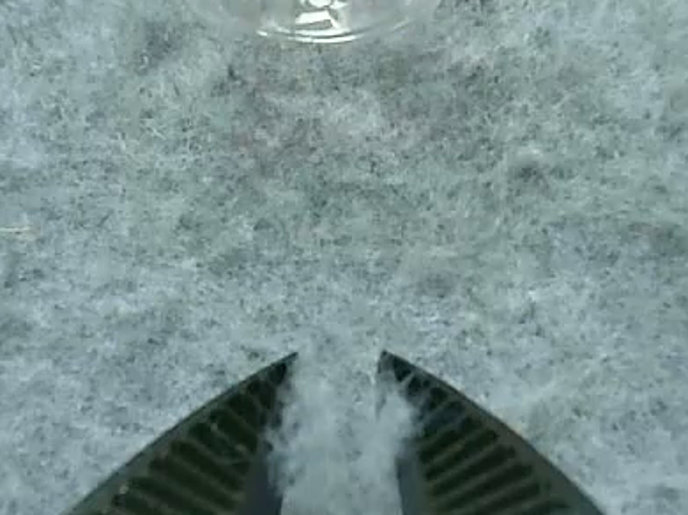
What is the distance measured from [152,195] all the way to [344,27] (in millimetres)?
45

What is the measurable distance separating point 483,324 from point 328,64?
0.174ft

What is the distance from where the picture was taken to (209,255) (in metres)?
0.14

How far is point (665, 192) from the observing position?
132mm

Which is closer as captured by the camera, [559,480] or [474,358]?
[559,480]

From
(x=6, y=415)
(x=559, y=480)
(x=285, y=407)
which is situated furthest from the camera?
(x=6, y=415)

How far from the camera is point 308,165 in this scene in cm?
14.0

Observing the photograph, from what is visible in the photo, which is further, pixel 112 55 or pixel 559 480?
pixel 112 55

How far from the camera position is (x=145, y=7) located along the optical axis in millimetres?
146

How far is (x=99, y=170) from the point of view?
14.5 cm

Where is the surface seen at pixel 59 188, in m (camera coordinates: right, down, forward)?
(-0.052, -0.012, 0.145)

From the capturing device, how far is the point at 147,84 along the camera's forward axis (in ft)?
0.48

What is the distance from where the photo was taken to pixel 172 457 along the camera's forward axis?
0.342 ft

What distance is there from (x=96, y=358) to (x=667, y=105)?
0.11 metres

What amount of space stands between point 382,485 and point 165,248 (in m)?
0.06

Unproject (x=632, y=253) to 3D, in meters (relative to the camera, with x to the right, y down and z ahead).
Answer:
(0.048, -0.001, 0.132)

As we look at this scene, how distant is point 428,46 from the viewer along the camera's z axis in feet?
0.46

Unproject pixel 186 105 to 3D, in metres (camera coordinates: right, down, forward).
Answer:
(-0.028, -0.027, 0.144)

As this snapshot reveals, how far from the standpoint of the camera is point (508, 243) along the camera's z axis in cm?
13.5

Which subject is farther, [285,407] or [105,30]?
[105,30]

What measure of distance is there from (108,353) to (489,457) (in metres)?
0.07

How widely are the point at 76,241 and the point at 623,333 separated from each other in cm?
9.6

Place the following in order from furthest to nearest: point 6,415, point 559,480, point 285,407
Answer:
1. point 6,415
2. point 285,407
3. point 559,480
